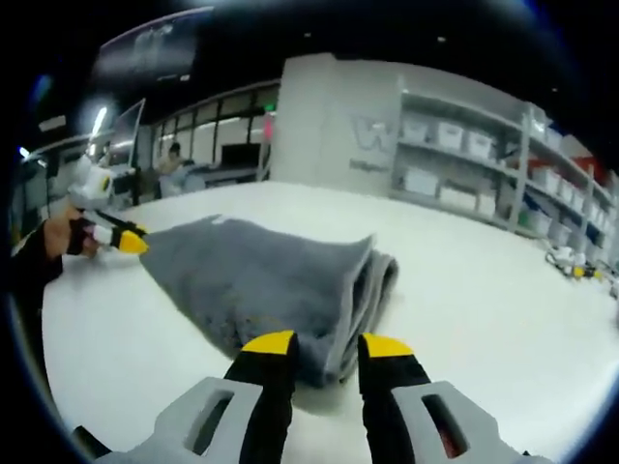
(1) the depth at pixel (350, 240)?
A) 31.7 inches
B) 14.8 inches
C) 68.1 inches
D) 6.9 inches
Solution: B) 14.8 inches
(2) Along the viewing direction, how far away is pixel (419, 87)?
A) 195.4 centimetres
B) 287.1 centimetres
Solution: A) 195.4 centimetres
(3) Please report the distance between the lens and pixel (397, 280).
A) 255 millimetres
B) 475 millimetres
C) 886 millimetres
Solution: A) 255 millimetres
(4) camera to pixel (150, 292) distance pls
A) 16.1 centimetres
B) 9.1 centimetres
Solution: A) 16.1 centimetres
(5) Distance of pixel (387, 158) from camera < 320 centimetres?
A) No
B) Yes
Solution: B) Yes
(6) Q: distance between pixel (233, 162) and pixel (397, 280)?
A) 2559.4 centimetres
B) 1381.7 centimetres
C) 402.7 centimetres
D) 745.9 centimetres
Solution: C) 402.7 centimetres
